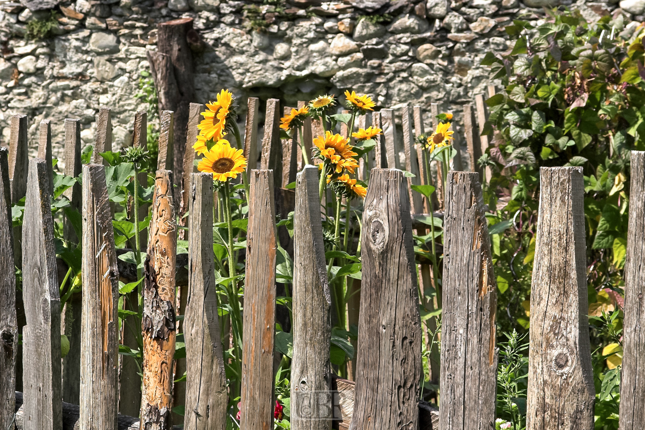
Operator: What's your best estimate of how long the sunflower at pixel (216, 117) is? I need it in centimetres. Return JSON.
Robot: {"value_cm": 13}
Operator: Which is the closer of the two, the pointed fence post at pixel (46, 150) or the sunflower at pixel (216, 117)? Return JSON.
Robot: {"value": "sunflower"}
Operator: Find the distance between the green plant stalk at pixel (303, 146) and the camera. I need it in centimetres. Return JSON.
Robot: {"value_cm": 248}
